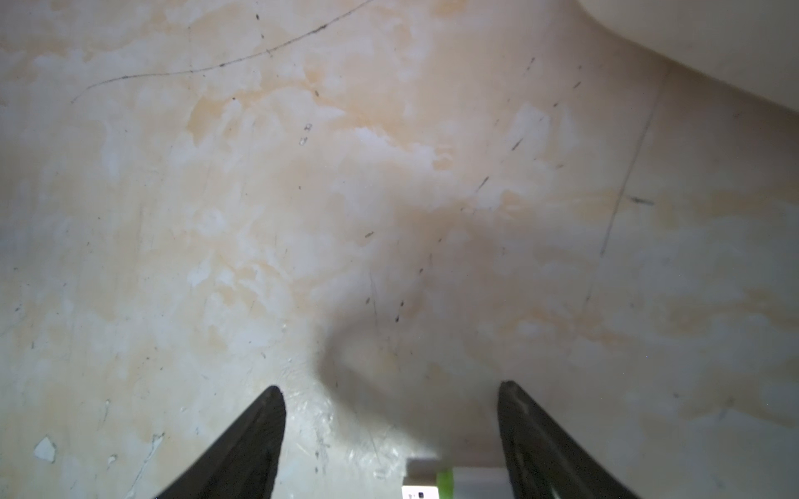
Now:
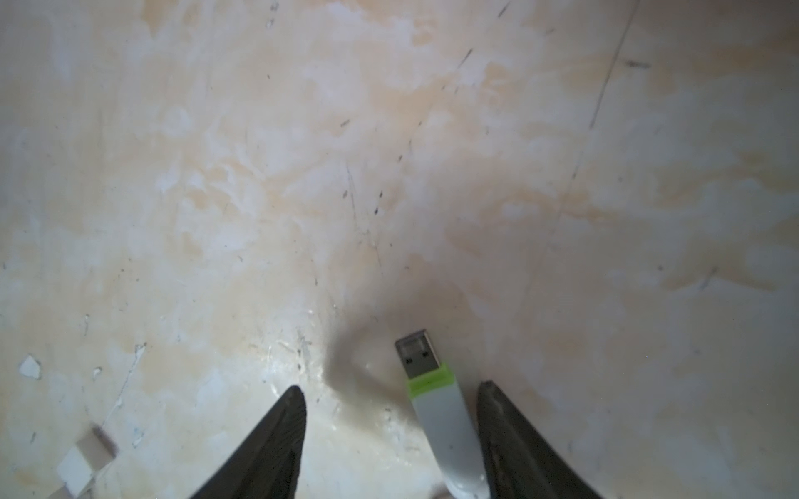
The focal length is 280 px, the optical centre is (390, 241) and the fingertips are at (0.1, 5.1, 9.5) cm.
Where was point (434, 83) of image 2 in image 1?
[453, 204]
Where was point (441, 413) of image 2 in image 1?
out of view
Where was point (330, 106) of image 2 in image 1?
[356, 218]
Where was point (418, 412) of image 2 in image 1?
out of view
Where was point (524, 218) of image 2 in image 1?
[541, 336]
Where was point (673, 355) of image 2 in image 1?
[695, 487]
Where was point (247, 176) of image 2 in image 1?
[275, 277]
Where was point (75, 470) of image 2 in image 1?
out of view
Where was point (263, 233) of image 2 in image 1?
[287, 332]
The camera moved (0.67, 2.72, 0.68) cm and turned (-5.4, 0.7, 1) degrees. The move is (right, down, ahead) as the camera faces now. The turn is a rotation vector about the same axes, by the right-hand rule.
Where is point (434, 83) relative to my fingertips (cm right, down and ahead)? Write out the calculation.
In image 1: (453, 204)
Lens distortion: small, but non-square pixels can throw off triangulation
Estimated depth ≈ 9.4 cm
Right of the camera ≈ 1.5 cm
Down from the camera ≈ -5.0 cm
Offset = (right, down, depth) - fingertips = (1.5, -5.0, 9.4) - (0.1, 5.1, 9.5) = (1.4, -10.1, -0.1) cm
Between the fingers? no
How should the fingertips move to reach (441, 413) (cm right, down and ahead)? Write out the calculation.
In image 1: out of view, so can't triangulate
Estimated depth ≈ 9.4 cm
Right of the camera ≈ 1.7 cm
Down from the camera ≈ 5.4 cm
Offset = (right, down, depth) - fingertips = (1.7, 5.4, 9.4) - (0.1, 5.1, 9.5) = (1.6, 0.3, -0.1) cm
Between the fingers? yes
